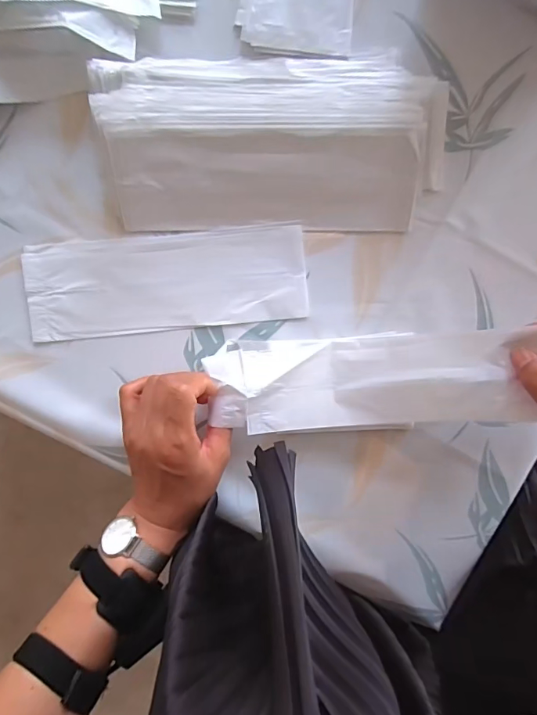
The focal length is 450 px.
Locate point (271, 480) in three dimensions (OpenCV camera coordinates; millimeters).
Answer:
(2, 83, 299)

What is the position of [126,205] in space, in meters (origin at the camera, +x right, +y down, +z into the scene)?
(-0.123, -0.132, 0.386)

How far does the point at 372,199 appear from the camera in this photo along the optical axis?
0.385 metres

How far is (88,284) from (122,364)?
7.9cm

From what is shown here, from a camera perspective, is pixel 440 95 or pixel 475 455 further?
pixel 475 455

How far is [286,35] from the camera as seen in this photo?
1.270ft

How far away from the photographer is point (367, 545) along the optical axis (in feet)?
1.344

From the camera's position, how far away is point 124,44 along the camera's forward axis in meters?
0.375

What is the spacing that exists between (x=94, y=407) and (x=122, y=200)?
18.8 cm

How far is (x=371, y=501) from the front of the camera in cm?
41.2

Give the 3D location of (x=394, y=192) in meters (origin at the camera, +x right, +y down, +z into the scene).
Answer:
(0.108, -0.141, 0.380)

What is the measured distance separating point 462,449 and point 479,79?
32.8 cm

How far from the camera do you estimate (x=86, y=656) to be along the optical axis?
0.326 metres

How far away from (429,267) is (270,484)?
0.798 feet

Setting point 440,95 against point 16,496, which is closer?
point 440,95

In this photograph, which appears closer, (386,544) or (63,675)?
(63,675)

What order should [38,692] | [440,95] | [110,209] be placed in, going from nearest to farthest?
[38,692] < [440,95] < [110,209]

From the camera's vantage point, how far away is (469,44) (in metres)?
0.390

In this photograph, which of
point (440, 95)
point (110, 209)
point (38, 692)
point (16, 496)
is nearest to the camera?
point (38, 692)

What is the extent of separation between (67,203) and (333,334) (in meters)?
0.269

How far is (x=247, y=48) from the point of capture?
1.291ft

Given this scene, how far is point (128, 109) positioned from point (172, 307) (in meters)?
0.162

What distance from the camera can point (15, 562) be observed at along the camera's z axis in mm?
904
